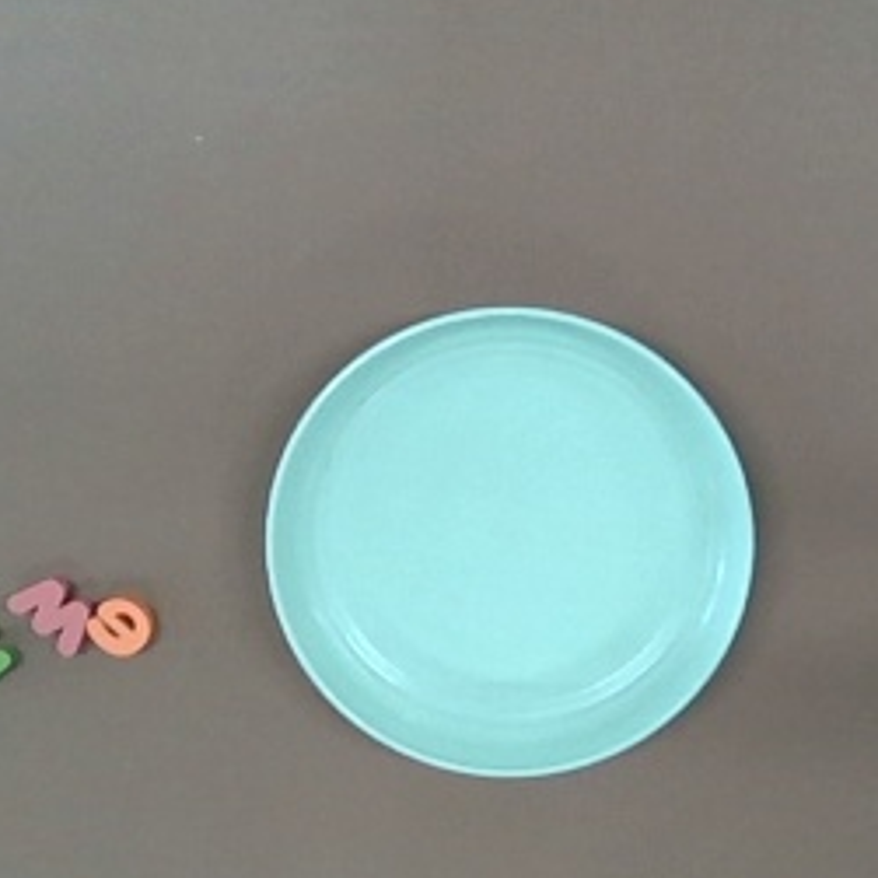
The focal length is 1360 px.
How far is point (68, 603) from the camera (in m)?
0.582
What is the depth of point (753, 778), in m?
0.597
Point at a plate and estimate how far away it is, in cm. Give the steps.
Position in the image: (508, 522)
Edge pixels: (267, 542), (753, 542)
Apparent size = 753 - 267 = 486 px
Actual size ≈ 19.9 cm
Distance from the camera = focal length * actual size / apparent size = 1360 * 19.9 / 486 = 55.7 cm
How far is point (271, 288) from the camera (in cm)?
55.3
